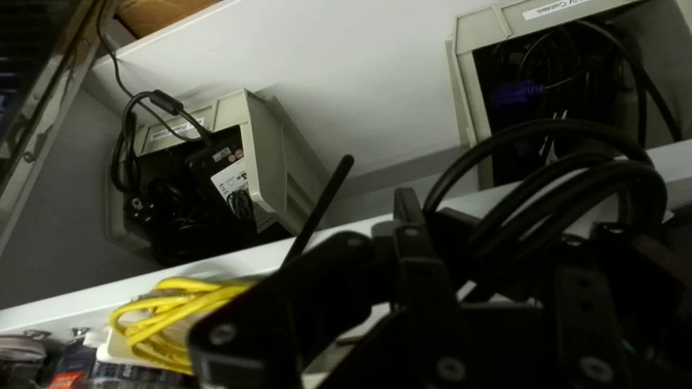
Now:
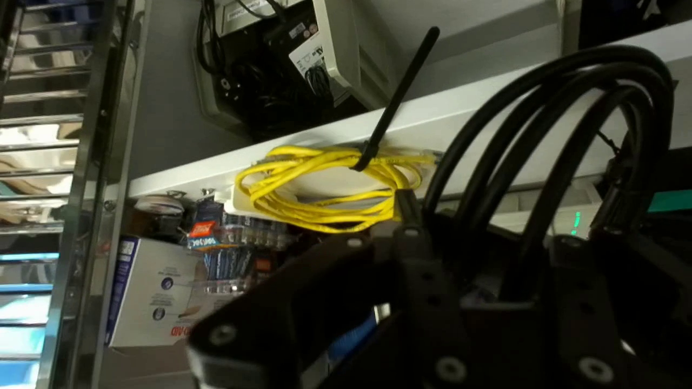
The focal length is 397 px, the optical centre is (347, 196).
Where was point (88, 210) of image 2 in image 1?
out of view
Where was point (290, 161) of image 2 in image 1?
[179, 297]
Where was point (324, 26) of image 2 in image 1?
[250, 151]
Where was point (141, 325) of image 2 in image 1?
out of view
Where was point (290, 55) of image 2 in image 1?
[212, 178]
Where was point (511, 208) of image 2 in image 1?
hidden
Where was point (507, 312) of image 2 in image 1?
on the gripper
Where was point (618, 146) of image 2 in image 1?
hidden
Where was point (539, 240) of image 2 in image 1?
on the gripper
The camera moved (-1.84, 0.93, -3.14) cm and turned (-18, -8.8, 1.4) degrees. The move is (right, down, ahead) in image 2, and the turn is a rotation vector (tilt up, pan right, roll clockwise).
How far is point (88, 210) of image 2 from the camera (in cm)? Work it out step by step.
In image 1: out of view, so can't triangulate
Estimated depth ~ 36.1 cm
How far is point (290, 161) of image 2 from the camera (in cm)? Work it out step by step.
In image 1: (179, 297)
Lens distortion: small
With the camera's turn undone = (179, 297) rotated by (18, 8.8, -1.4) degrees = (252, 171)
Parallax in x = 252 - 290 = -38 px
Pixels from centre = 252 - 347 = -95 px
Depth = (focal length * move right - pixels from centre * move ahead) / parallax = (397 * (-1.84) - (-95) * (-3.14)) / (-38) = (-730.48 - 298.3) / (-38) = -1028.78 / (-38) = 27.1 cm
